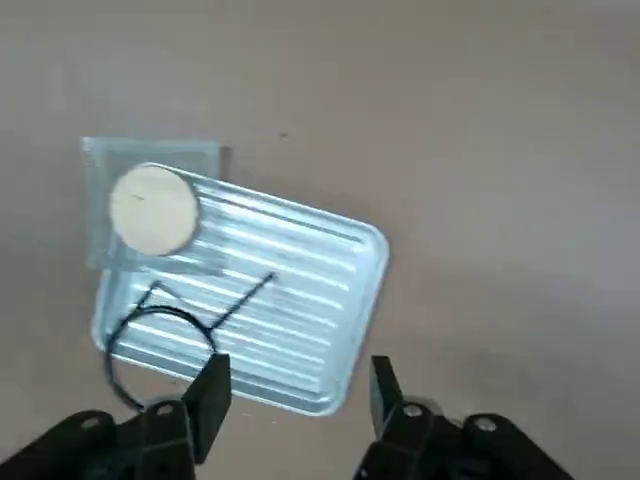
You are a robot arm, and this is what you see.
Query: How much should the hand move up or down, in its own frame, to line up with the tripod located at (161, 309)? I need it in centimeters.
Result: down by 4.2 centimeters
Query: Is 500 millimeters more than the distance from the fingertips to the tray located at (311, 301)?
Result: yes
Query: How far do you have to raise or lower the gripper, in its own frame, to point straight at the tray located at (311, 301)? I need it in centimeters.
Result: down by 3.2 centimeters
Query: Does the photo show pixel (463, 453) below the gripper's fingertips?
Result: yes
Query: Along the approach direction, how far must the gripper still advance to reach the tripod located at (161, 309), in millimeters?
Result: approximately 222 millimeters
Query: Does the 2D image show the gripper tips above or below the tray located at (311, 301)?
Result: below
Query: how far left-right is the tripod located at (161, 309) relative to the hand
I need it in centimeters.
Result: left by 15.5 centimeters
